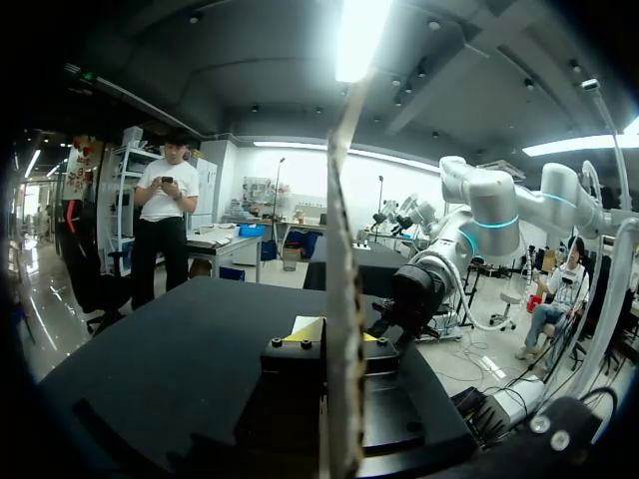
From where the picture was taken, the spot at (385, 183) is about 4.73 meters away.
From where the picture was taken, the spot at (384, 271) is about 1.18 meters away.
From where the picture was taken, the spot at (322, 275) is about 1.16 meters away.
From where the picture was taken, the spot at (158, 174) is about 1.05 meters away.
From where the picture was taken, the spot at (390, 169) is about 4.71 meters away.
